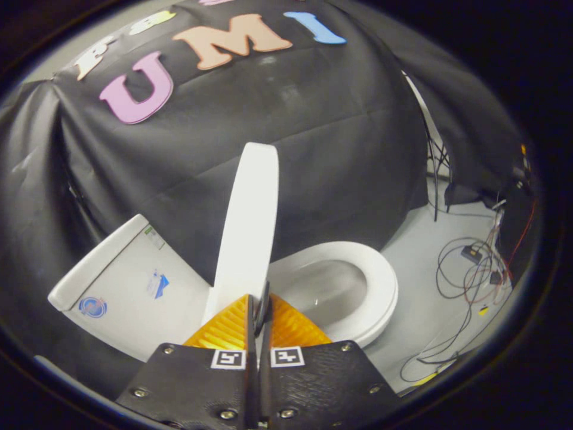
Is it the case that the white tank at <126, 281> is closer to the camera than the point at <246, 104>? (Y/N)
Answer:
Y.
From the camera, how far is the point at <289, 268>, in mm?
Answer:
444
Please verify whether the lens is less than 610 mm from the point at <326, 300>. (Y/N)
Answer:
Y.
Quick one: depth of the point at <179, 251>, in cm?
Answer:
71.1
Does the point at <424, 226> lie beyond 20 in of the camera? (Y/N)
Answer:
Y.
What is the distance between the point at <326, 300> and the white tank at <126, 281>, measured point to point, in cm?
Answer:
45.1
